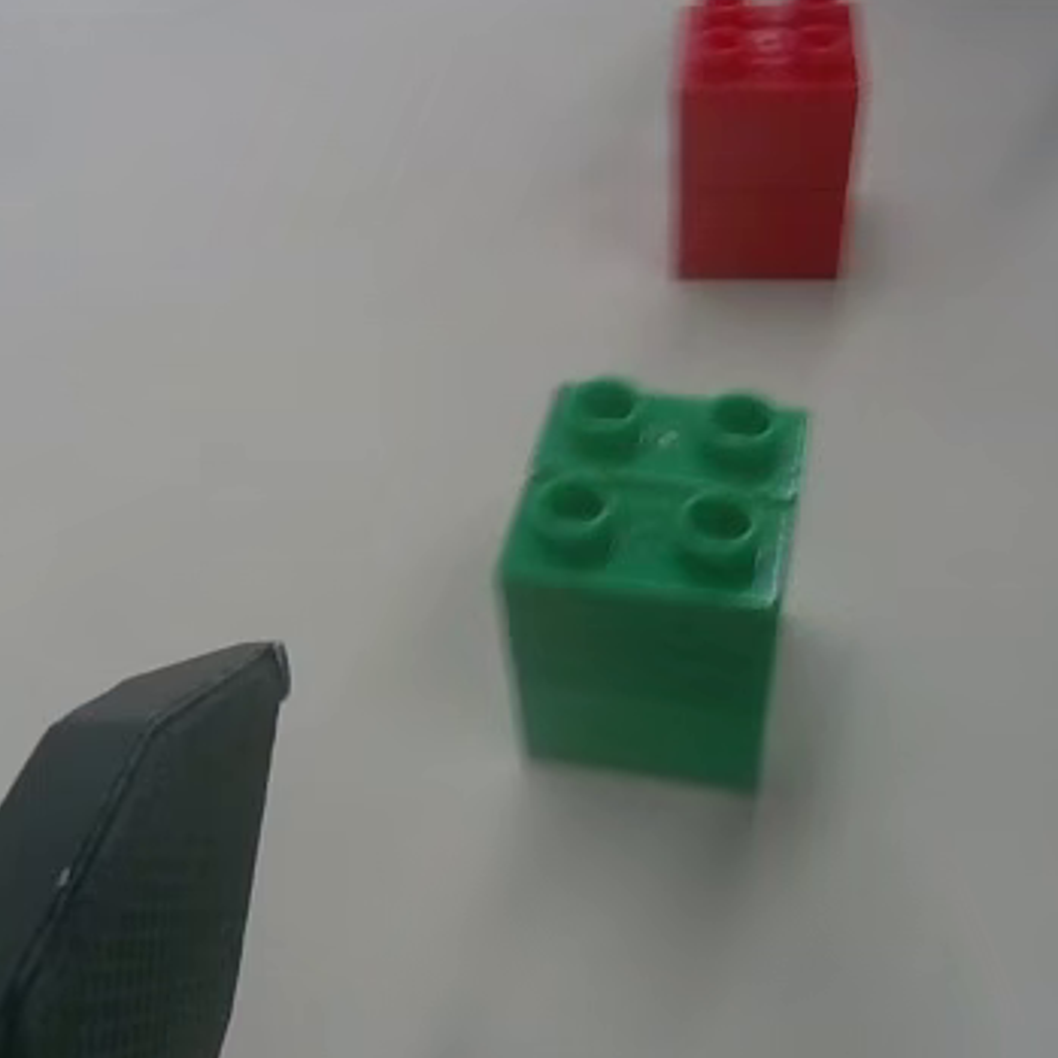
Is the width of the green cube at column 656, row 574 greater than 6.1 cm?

no

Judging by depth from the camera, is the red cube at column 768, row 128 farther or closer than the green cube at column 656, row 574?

farther

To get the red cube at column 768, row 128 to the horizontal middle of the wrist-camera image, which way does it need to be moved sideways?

left

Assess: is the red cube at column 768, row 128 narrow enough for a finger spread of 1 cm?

no

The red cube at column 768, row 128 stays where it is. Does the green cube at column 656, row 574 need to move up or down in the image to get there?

up

